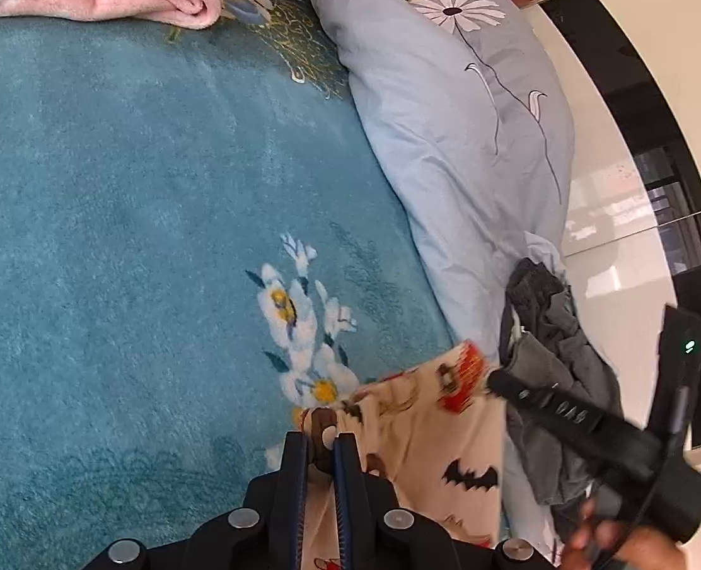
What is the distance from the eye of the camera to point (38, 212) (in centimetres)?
14.2

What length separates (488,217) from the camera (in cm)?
50.6

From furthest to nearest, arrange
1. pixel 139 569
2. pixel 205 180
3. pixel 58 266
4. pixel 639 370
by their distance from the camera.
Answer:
1. pixel 639 370
2. pixel 205 180
3. pixel 58 266
4. pixel 139 569

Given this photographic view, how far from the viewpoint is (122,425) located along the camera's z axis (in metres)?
0.15

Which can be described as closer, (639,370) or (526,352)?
(526,352)

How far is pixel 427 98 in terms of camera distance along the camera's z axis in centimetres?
43.6

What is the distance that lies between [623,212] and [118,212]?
1606mm

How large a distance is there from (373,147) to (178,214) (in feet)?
0.99

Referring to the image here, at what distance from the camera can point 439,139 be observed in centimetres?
44.5

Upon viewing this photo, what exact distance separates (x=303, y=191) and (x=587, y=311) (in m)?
1.46

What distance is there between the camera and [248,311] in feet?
0.77

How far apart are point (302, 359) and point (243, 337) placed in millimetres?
50

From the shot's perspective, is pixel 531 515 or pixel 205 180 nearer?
pixel 205 180

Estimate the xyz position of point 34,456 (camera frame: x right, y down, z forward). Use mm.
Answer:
(-129, 66, 107)

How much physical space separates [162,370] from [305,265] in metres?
0.14

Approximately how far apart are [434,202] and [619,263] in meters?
1.27

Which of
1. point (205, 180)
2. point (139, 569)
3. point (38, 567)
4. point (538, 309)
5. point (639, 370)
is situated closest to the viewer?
point (139, 569)

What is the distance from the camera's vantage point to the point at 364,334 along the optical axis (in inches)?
12.75

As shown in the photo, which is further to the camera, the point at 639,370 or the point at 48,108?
the point at 639,370

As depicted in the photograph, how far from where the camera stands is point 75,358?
13.9cm

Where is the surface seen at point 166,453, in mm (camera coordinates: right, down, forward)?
(-88, 79, 159)

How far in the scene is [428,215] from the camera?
44.4 cm

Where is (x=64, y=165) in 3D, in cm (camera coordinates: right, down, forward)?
(-14.9, -7.1, 15.9)
